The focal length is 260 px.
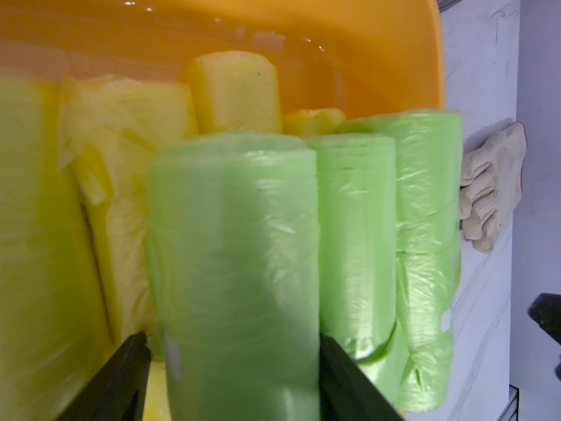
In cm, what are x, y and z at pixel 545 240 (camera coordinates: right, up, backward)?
(46.2, -4.9, -53.6)

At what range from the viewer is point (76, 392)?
7.2 centimetres

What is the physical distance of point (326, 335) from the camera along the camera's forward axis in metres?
0.095

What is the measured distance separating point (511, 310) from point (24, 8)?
0.775 metres

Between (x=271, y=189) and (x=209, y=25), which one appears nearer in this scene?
(x=271, y=189)

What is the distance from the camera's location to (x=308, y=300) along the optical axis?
0.074m

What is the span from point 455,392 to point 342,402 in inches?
17.92

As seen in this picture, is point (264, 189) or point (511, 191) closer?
point (264, 189)

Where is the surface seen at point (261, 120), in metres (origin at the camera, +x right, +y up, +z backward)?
(-0.009, 0.037, -0.114)

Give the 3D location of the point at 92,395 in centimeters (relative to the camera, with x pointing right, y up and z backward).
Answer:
(-4.8, -4.4, -6.1)

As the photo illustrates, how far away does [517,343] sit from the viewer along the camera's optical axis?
0.586 metres

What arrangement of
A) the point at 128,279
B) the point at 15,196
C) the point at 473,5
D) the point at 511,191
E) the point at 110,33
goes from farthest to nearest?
the point at 511,191 → the point at 473,5 → the point at 110,33 → the point at 128,279 → the point at 15,196

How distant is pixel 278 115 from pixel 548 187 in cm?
61.0

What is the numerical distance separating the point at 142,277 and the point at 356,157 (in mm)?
79

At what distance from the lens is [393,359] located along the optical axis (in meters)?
0.103

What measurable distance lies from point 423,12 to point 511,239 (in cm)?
52.0

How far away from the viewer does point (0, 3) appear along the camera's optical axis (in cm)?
8.8

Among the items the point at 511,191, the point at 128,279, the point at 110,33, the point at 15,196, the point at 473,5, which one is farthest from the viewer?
the point at 511,191

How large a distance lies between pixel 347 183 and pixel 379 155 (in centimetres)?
1.5

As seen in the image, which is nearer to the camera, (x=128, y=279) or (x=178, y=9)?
(x=128, y=279)

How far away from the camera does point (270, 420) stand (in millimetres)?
69

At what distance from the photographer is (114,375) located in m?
0.068

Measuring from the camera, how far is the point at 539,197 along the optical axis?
533mm
